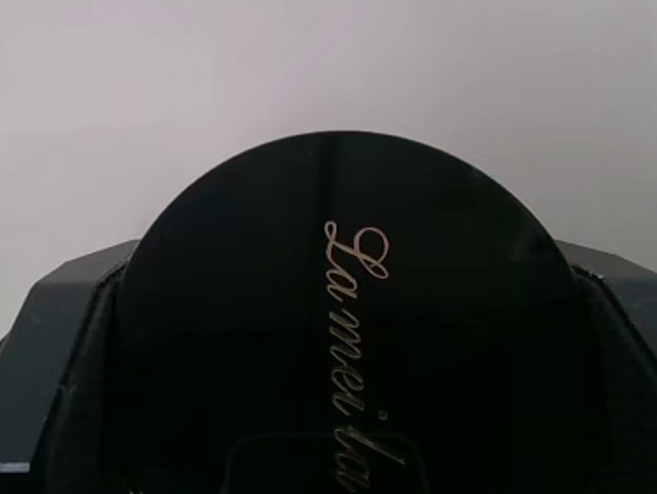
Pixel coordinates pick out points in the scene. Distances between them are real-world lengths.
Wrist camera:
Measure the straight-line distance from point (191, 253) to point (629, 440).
Approx. 4.7 cm.
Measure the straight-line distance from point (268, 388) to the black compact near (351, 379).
Approx. 0.8 cm.
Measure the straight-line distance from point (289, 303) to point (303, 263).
Approx. 0.5 cm.
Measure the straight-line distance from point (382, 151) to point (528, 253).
Approx. 1.9 cm.
